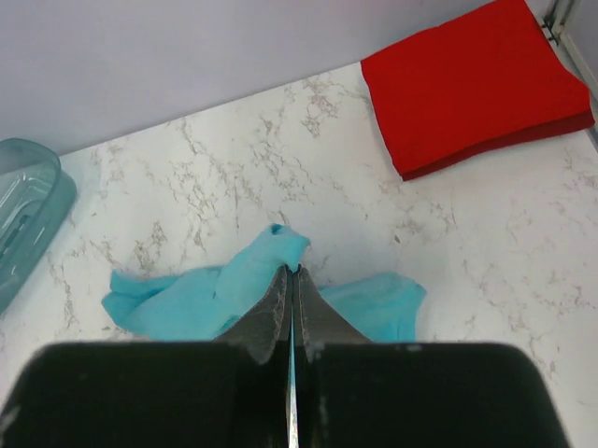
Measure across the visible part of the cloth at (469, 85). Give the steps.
Actual size ~ 23.2 cm
Opposite edges: (376, 113), (557, 59)
Apparent size = sqrt((557 - 376)**2 + (113 - 59)**2) = 189 px
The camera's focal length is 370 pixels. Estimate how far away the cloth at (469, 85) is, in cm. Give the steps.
Distance from the camera = focal length * actual size / apparent size = 370 * 23.2 / 189 = 45.4 cm
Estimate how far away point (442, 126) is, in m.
0.459
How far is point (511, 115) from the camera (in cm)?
44.4
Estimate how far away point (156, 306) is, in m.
0.538
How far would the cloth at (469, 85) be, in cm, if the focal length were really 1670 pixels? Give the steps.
Distance from the camera = focal length * actual size / apparent size = 1670 * 23.2 / 189 = 205.0 cm
